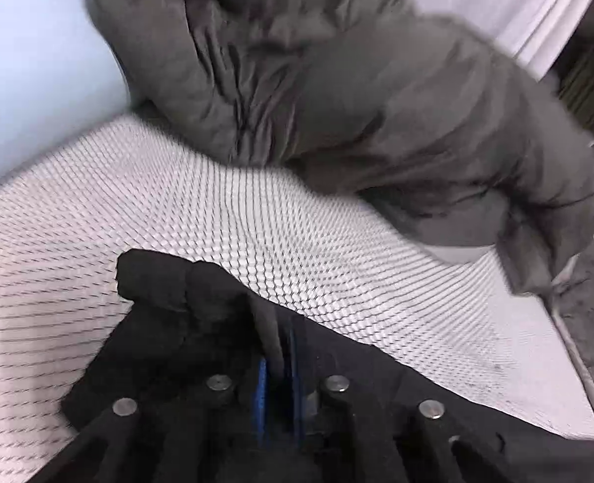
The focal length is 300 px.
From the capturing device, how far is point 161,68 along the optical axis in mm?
333

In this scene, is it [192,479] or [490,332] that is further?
[490,332]

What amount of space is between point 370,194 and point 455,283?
0.646ft

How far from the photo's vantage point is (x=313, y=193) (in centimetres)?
41.7

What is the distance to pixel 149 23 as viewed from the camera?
299 mm

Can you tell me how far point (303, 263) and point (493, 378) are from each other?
33.5 cm

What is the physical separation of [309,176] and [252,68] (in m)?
0.180

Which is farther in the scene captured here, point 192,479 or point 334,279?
point 334,279

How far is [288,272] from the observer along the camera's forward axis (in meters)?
0.317

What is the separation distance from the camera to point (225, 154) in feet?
1.252

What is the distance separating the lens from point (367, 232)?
1.358 feet

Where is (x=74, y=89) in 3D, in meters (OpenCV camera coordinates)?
(-0.261, -0.185, 0.260)

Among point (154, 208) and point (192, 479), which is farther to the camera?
point (154, 208)

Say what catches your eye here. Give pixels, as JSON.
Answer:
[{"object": "rumpled grey duvet", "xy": [340, 81]}, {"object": "pants", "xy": [171, 329]}, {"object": "mattress", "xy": [19, 329]}]

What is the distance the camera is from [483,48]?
0.368 m

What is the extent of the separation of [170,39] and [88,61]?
0.382ft

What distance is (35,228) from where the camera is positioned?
0.685ft

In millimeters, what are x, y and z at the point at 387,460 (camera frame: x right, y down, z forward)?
(20, 47, 52)
